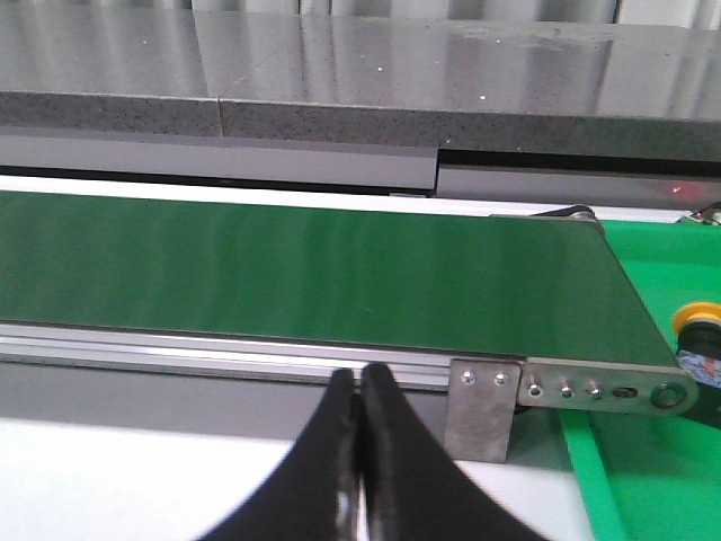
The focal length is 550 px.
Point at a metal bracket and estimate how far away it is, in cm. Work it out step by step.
Pixel: (484, 407)
Edge pixels: (447, 407), (512, 414)
Apparent size = √((512 - 447)² + (414 - 407)²) = 65 px
True size ≈ 3.3 cm
Depth = focal length × true size / apparent size = 550 × 3.3 / 65 = 27.9 cm
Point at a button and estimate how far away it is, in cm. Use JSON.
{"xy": [699, 329], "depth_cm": 35.5}
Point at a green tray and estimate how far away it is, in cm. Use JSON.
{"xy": [644, 475], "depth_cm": 29.6}
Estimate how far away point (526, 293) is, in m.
0.319
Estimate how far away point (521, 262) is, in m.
0.348
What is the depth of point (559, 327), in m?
0.292
